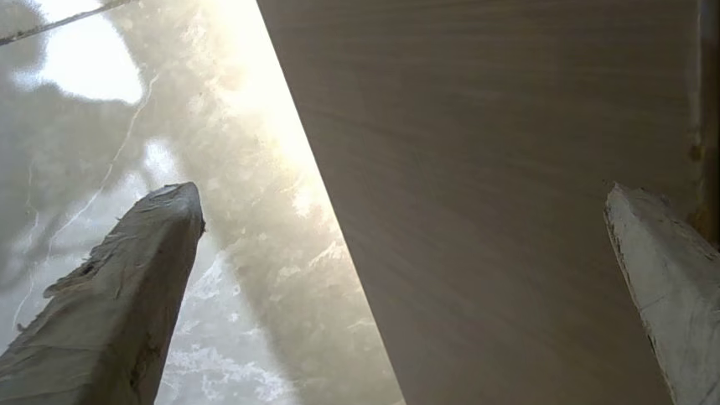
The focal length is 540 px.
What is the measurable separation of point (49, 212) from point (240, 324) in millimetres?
212

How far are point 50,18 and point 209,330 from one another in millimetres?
314

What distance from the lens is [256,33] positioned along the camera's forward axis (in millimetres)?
509

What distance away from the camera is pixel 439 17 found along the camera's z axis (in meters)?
0.190

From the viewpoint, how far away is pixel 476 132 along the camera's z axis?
7.72 inches

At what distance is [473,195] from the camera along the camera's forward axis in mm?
212

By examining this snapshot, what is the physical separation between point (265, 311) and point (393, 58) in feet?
1.342

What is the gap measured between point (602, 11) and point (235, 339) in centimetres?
50.5

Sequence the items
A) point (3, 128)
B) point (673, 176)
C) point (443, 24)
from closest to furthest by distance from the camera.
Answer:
point (673, 176) → point (443, 24) → point (3, 128)

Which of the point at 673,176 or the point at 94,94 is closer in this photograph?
the point at 673,176

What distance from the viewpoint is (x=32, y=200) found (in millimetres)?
450

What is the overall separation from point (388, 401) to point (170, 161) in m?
0.406

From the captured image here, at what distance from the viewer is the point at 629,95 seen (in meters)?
0.142

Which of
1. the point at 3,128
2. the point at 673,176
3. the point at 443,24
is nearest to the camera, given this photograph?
the point at 673,176

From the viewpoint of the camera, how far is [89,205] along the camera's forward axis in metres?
0.472

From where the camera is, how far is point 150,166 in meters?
0.492

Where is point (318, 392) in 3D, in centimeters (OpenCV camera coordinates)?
(-4.9, 22.7, 62.9)

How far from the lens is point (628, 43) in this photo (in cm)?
13.8

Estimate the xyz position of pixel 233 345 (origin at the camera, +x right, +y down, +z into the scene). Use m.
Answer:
(-0.135, 0.153, 0.566)

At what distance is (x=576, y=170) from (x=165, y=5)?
0.414 metres

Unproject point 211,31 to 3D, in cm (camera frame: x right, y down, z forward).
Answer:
(-13.2, -15.2, 49.0)

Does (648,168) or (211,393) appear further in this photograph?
(211,393)

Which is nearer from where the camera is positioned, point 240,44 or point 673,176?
point 673,176
